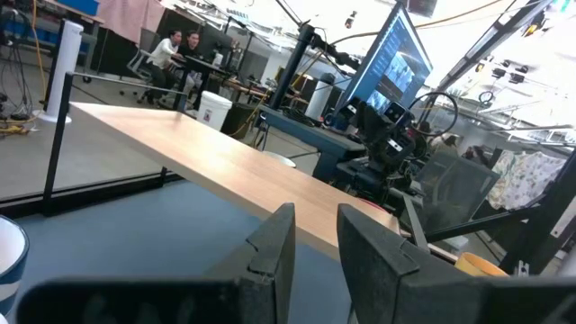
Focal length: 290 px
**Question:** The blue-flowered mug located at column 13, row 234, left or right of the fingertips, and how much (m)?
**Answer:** 0.190 m left

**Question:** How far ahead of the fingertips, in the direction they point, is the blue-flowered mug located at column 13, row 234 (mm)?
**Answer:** 63 mm

